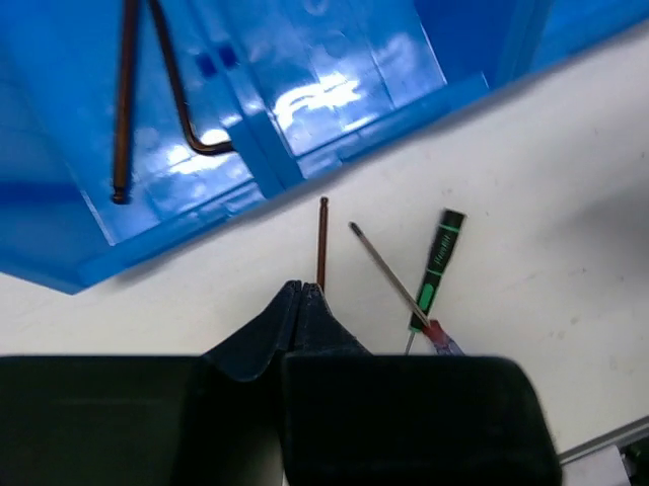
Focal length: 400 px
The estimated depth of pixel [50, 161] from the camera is 27.2 centimeters.
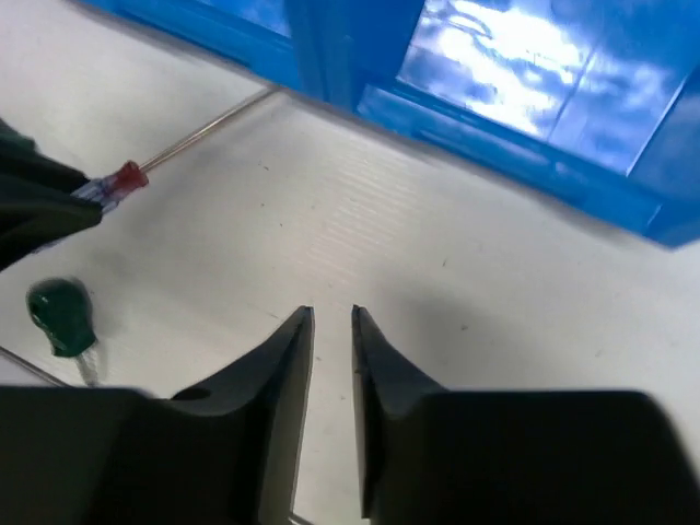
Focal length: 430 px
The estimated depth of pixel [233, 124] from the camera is 25.5 centimeters.
